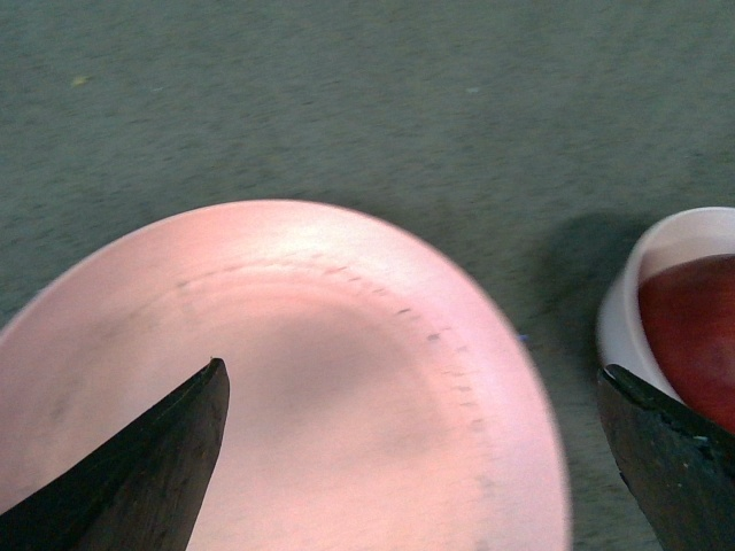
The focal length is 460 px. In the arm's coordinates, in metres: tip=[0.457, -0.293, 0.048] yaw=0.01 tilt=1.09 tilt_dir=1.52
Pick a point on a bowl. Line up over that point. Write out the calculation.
Bowl: pixel (392, 425)
Spot straight below the gripper: (352, 467)
Gap right in the image ≈ 0.016 m
Gap up in the image ≈ 0.017 m
Image right, in the arm's axes = (cos(yaw), sin(yaw)) = (cos(0.01), sin(0.01)) = (1.000, 0.010)
Image up, in the arm's axes = (-sin(yaw), cos(yaw)) = (-0.010, 1.000)
Move = gap right · image right + gap up · image up = 0.016 · (1.000, 0.010) + 0.017 · (-0.010, 1.000) = (0.016, 0.017) m
New position = tip + move = (0.457, -0.293) + (0.016, 0.017) = (0.473, -0.276) m
Distance to move = √(0.016² + 0.017²) = 0.023 m
Lined up before the move (within 0.02 m)? 0.023 ≥ 0.02, so no
